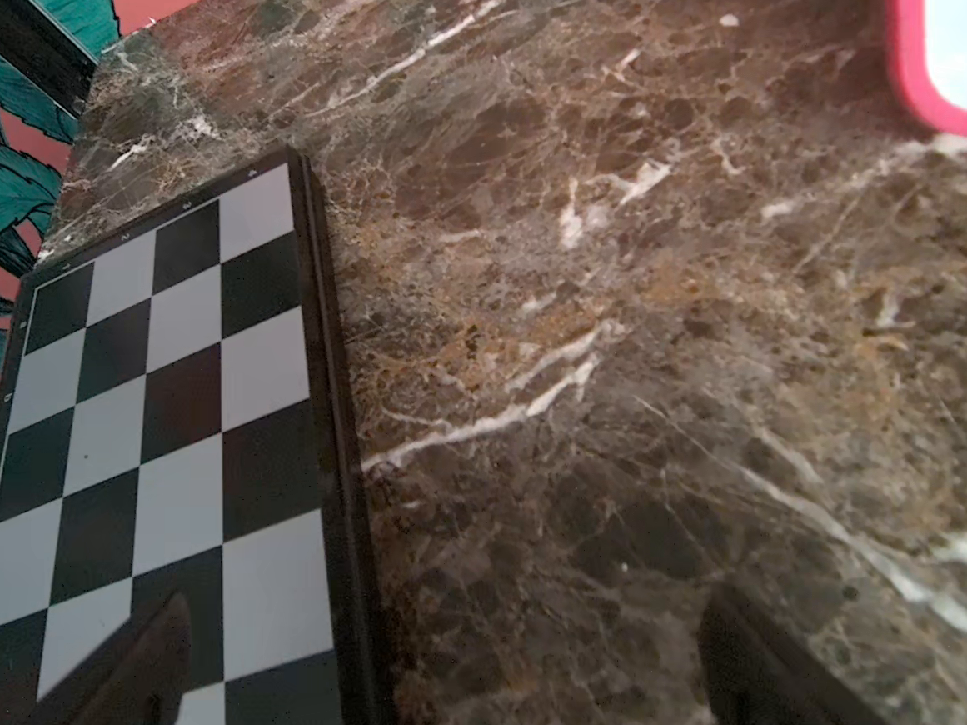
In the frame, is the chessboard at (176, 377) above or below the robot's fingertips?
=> above
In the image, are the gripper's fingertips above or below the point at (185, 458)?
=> below
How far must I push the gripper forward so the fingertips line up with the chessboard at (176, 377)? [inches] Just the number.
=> 3.9
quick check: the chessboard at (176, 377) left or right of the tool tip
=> left
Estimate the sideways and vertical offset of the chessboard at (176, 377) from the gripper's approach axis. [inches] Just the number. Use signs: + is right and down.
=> [-3.7, 0.9]
